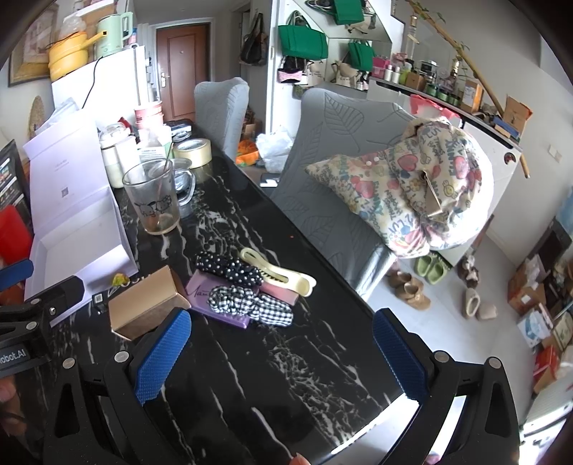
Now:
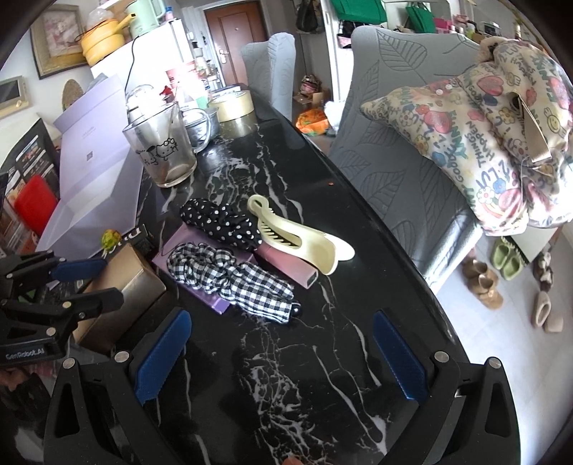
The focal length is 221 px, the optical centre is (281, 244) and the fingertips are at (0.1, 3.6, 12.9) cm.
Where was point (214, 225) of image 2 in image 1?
[233, 272]
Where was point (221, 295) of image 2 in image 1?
[251, 315]
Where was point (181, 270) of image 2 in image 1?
[225, 303]
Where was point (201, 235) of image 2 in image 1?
[215, 278]
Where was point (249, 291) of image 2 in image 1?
[269, 310]
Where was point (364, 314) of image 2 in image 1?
[329, 315]
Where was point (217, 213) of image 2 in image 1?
[234, 265]
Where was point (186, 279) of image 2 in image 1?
[227, 309]
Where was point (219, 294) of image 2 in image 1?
[249, 314]
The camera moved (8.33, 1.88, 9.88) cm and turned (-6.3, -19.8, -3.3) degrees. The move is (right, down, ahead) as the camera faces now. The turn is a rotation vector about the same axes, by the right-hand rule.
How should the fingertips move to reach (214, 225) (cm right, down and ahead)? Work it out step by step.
In image 1: (233, 272)
Lens distortion: small
Corrected for the turn = (233, 272) rotated by (6.3, 19.8, 3.3) degrees = (310, 247)
Shift in x = 310 − 214 = 96 px
Pixels from centre = 310 − 281 = 29 px
Depth = (focal length × move right − pixels from centre × move ahead) / shift = (221 × 8.33 − 29 × 9.88) / 96 = (1840.93 − 286.52) / 96 = 1554.41 / 96 = 16.2 cm
Right of the camera ≈ -5.1 cm
Down from the camera ≈ -1.5 cm
From the fingertips = (right, down, depth) − fingertips = (-5.1, -1.5, 16.2) − (0.1, 3.6, 12.9) = (-5.2, -5.1, 3.3) cm
Between the fingers? no
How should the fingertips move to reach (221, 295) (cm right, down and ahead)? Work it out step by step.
In image 1: (251, 315)
Lens distortion: small
Corrected for the turn = (251, 315) rotated by (6.3, 19.8, 3.3) degrees = (325, 290)
Shift in x = 325 − 221 = 104 px
Pixels from centre = 325 − 281 = 44 px
Depth = (focal length × move right − pixels from centre × move ahead) / shift = (221 × 8.33 − 44 × 9.88) / 104 = (1840.93 − 434.72) / 104 = 1406.21 / 104 = 13.5 cm
Right of the camera ≈ -3.9 cm
Down from the camera ≈ 3.3 cm
From the fingertips = (right, down, depth) − fingertips = (-3.9, 3.3, 13.5) − (0.1, 3.6, 12.9) = (-4.0, -0.3, 0.6) cm
Between the fingers? maybe
